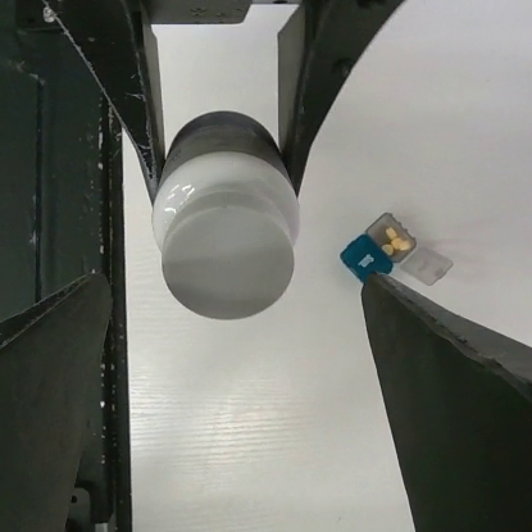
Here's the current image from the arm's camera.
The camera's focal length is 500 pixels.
How far across, left or right, is the white bottle from the jaws (inches)?
=> Left by 0.1 in.
The white bottle: how far in front of the fingers, along the direction the hand points (inches)?
=> 0.5 in.
